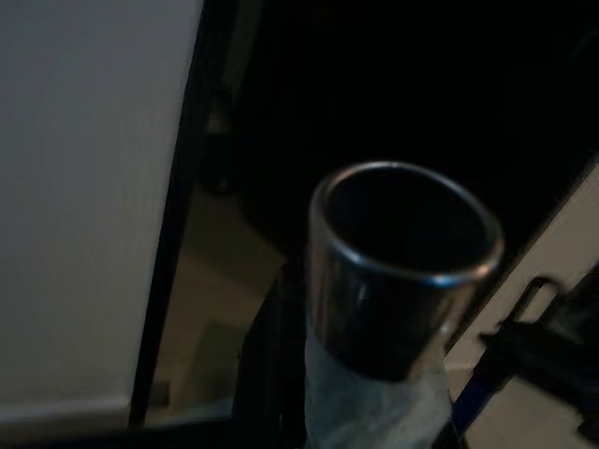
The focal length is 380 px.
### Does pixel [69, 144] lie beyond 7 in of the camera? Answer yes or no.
Yes.

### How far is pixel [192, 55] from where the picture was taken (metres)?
0.372 m.

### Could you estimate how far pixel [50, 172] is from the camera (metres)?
0.393 m.

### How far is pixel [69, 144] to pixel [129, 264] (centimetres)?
18.1 cm.

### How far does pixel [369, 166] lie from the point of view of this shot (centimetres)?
6.7 cm.

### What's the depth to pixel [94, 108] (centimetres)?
37.0 cm.

